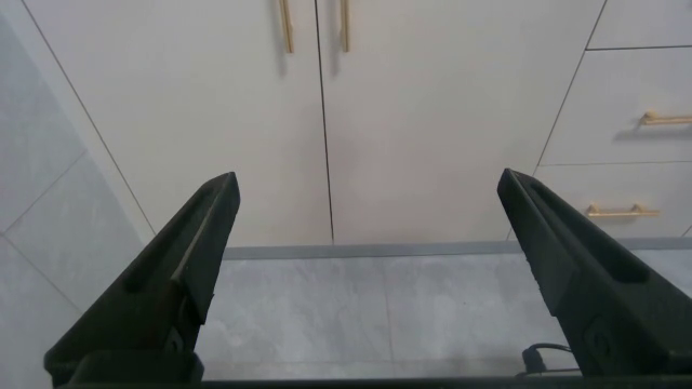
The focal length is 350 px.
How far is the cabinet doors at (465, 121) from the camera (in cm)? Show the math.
Real size ≈ 40.9 cm
Endpoints: (327, 121), (553, 121)
Apparent size = 553 - 327 = 226 px
Depth = focal length × real size / apparent size = 350 × 40.9 / 226 = 63.3 cm
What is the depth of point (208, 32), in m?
0.505
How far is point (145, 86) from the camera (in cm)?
55.5
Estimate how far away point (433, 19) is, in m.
0.505
